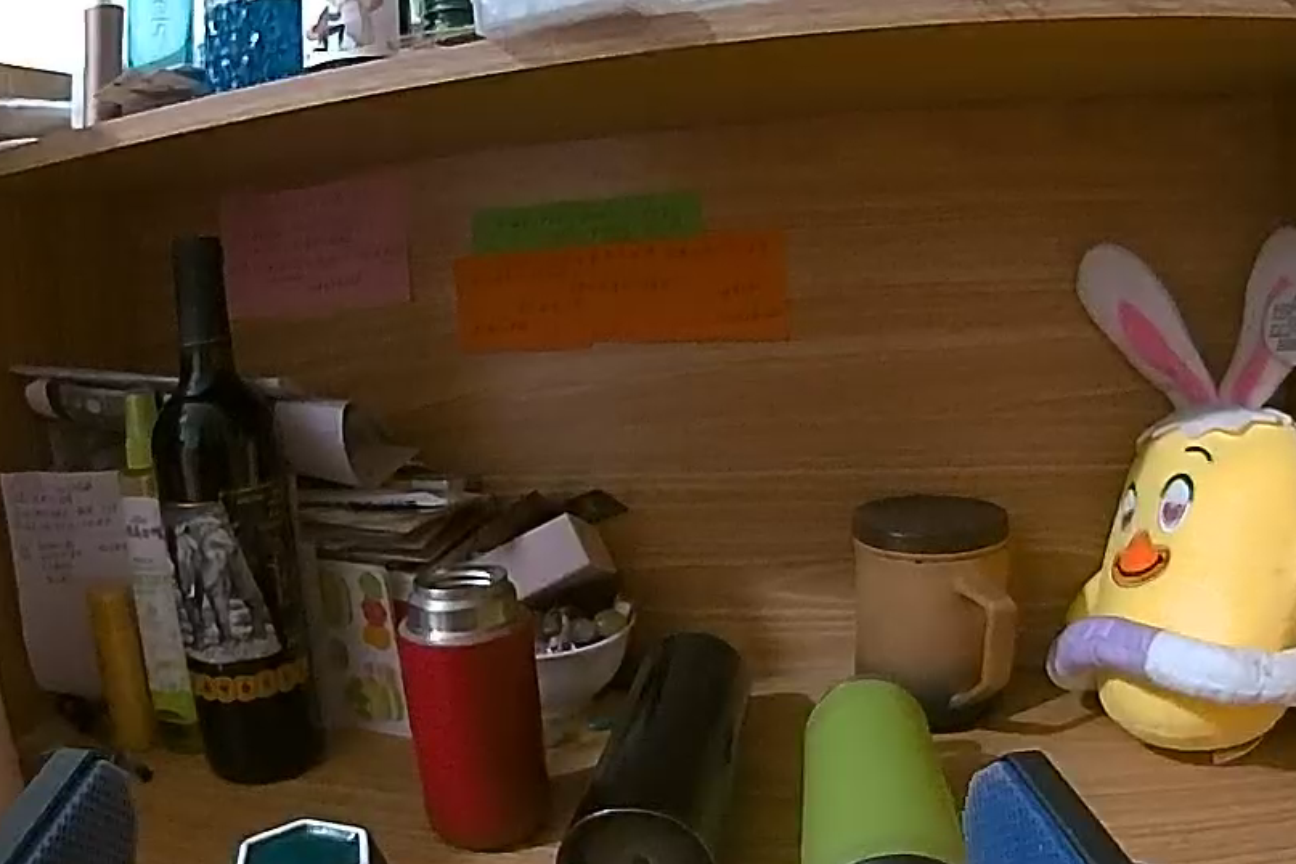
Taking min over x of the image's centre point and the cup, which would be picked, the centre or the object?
the centre
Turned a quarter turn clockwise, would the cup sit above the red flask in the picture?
no
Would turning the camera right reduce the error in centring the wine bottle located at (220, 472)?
no
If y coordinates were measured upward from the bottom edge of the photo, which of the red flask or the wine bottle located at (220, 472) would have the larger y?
the wine bottle
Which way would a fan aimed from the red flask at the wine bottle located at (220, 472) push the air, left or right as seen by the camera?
left
